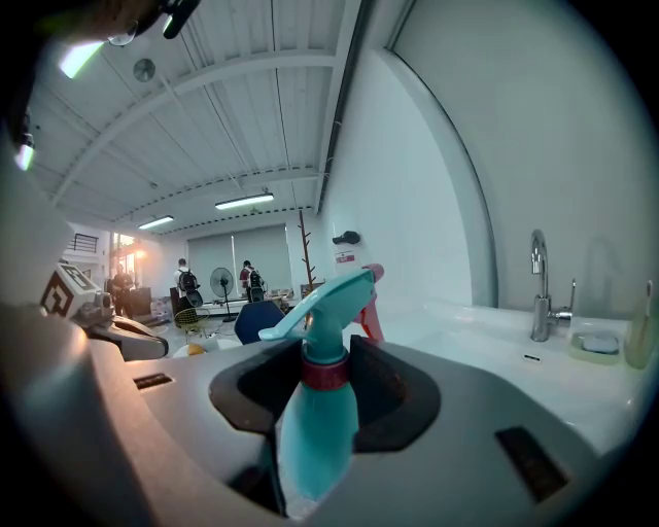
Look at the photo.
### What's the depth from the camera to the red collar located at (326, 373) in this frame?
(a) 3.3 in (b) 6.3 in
a

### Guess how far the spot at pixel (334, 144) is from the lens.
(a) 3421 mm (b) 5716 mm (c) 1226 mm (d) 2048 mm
d

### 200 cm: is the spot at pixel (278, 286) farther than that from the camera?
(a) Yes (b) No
a

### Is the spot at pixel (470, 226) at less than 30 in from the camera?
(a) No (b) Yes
b

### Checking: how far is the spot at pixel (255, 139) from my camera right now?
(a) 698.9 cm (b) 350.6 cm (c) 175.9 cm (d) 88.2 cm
c

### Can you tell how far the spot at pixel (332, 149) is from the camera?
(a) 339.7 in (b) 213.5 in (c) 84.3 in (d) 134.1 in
c

